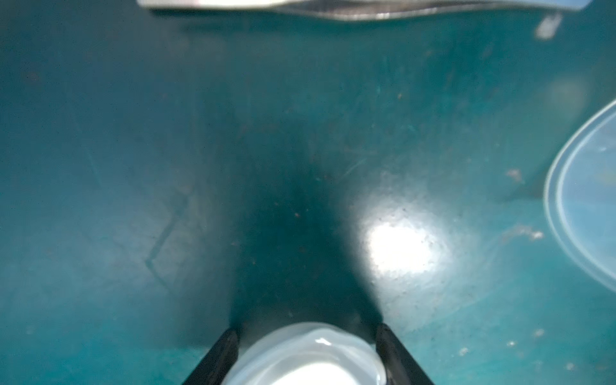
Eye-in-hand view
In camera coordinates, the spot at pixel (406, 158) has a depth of 0.07 m.
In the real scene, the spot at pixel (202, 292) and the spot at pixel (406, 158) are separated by 0.09 m, point to point.
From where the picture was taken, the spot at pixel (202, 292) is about 0.09 m away.
